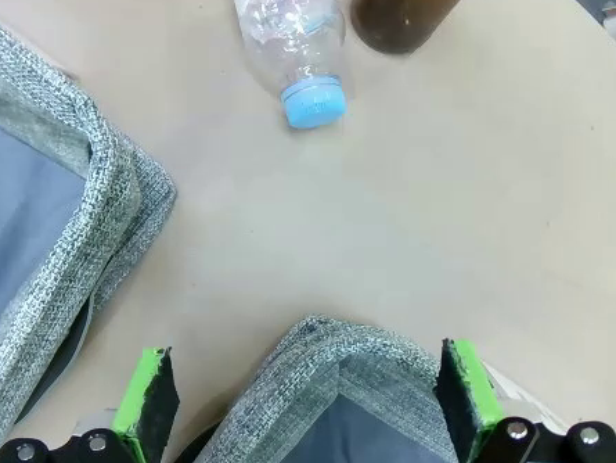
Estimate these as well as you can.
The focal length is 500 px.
[INFO] farther from camera (the surface at (519,158) vs the surface at (331,24)): the surface at (519,158)
[INFO] the surface at (562,379) distance from lens: 29 centimetres
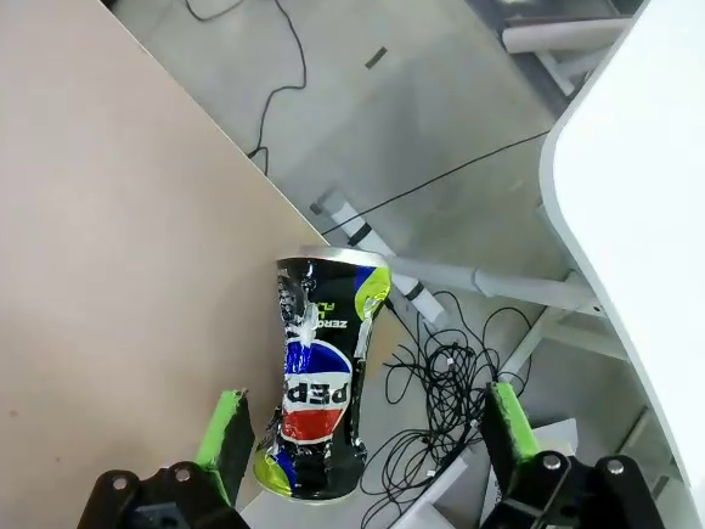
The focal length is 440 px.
[INFO] farther from camera (the surface at (306,382) vs the surface at (689,297)): the surface at (689,297)
[INFO] the surface at (182,65) distance from lens: 102 centimetres
